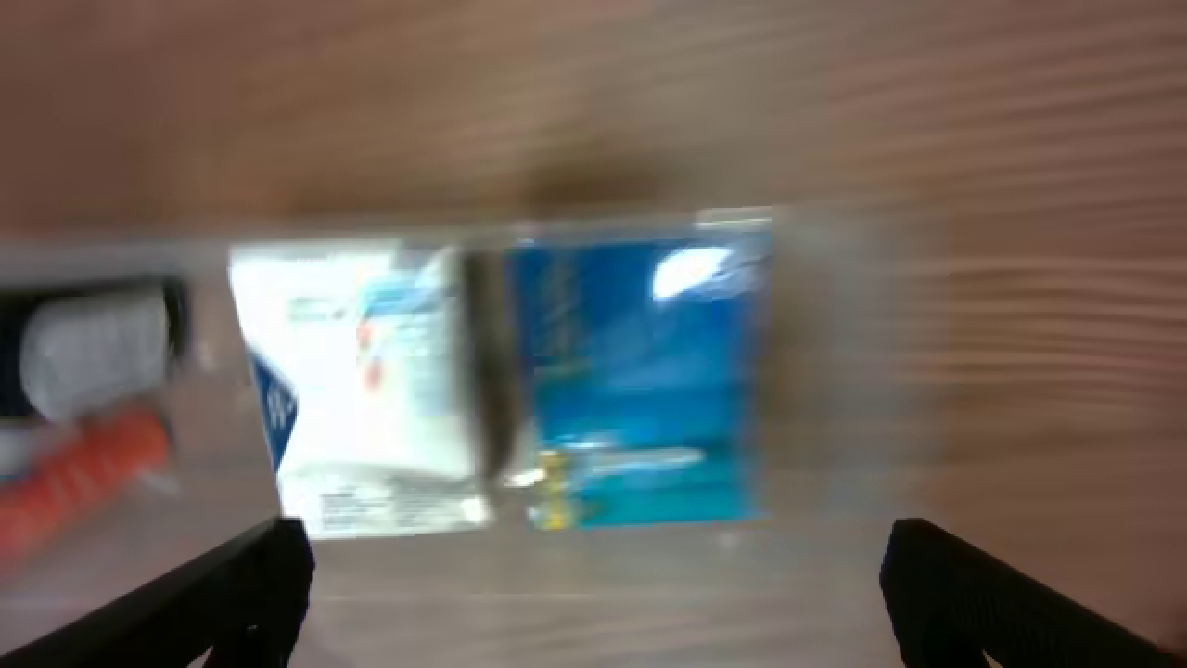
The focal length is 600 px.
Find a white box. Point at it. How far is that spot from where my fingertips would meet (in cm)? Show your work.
Where the fingertips would meet: pixel (586, 552), depth ≈ 9.5 cm
White box: pixel (362, 398), depth ≈ 22.2 cm
Ahead = object depth − fingertip depth = 22.2 − 9.5 = 12.7 cm
Right of the fingertips ≈ -8.3 cm
Down from the fingertips ≈ -1.0 cm
Distance = √(ahead² + right² + down²) = √(12.7² + (-8.3)² + (-1.0)²) = 15.2 cm
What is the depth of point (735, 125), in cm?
23.3
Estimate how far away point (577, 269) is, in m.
0.213
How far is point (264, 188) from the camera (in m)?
0.249
